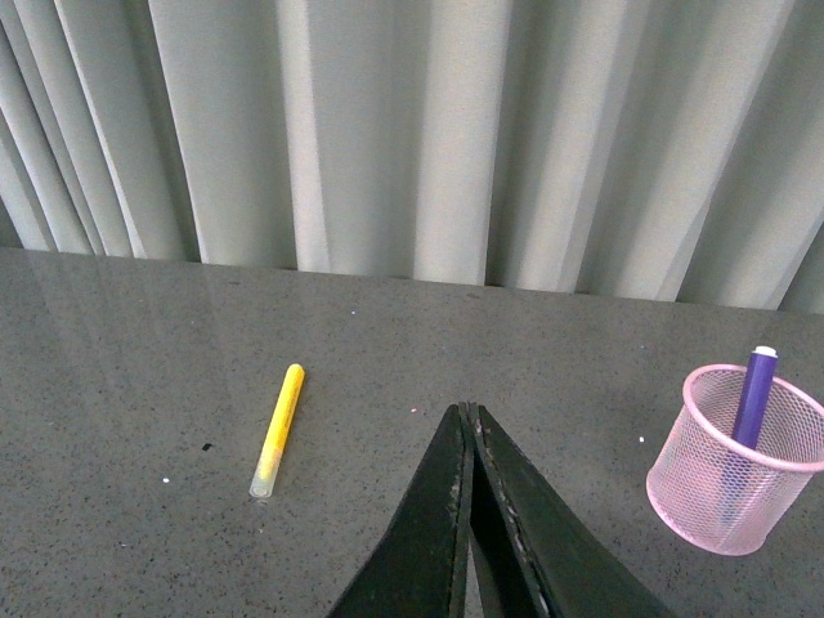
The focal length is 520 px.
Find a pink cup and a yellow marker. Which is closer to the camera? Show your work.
Pink cup: at (737, 461), depth ≈ 29.9 cm
Yellow marker: at (280, 426), depth ≈ 40.4 cm
Depths: 29.9 < 40.4
Closer: pink cup
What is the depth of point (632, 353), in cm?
53.2
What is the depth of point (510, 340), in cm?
54.1
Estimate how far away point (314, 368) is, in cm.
48.3
